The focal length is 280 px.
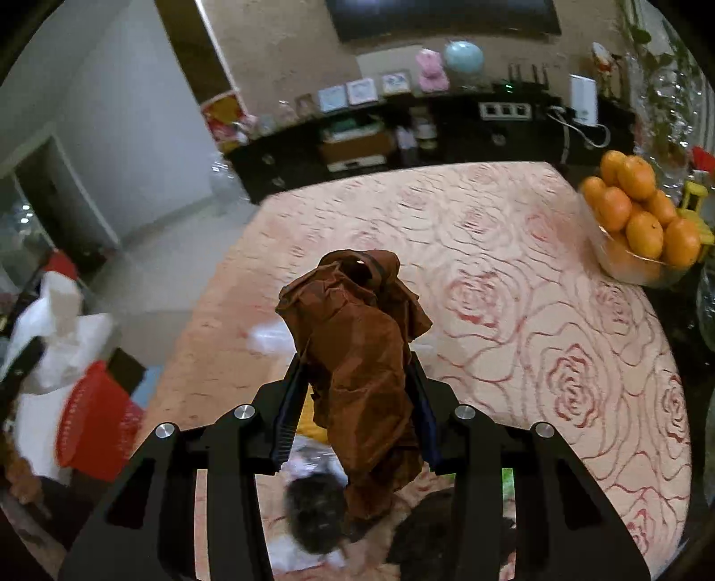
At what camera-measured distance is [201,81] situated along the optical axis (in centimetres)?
121.7

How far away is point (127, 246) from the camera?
7.960ft

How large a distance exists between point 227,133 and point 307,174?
0.85m

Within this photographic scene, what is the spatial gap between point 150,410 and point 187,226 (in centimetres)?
208.8

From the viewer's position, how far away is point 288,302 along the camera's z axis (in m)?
0.10

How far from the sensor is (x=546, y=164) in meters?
0.41

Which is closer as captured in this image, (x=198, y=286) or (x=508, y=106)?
(x=508, y=106)

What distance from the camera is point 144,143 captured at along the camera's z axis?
159.5 centimetres

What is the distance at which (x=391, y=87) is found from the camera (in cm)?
96.5

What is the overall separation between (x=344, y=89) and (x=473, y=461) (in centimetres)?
138.7

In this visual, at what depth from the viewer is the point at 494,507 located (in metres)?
0.04

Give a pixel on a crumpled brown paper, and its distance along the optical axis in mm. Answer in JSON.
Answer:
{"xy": [362, 358], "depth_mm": 87}

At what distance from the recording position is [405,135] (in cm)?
125.5

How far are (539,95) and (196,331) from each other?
1427 mm

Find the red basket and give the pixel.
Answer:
(98,420)

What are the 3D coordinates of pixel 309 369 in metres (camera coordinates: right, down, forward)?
(-0.018, 0.029, 0.103)

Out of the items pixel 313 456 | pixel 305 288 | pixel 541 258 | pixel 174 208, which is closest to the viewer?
pixel 305 288

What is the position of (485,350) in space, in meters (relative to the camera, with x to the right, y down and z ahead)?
(0.119, 0.050, 0.227)

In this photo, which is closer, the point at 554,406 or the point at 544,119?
the point at 554,406
